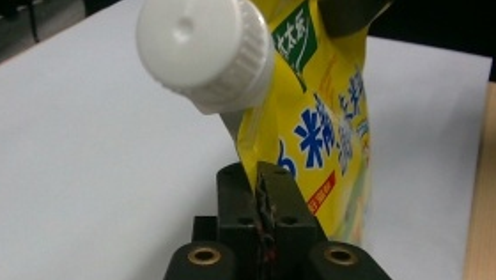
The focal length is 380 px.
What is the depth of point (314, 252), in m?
0.074
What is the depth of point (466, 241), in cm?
25.5
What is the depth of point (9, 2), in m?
1.952
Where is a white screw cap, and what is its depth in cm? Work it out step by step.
Location: (206, 38)
Opposite edges: (145, 0), (269, 82)
Size in pixels = √((269 - 145)² + (82 - 0)²) = 149 px
Real size ≈ 3.3 cm
Distance = focal length × real size / size in pixels = 380 × 3.3 / 149 = 8.4 cm
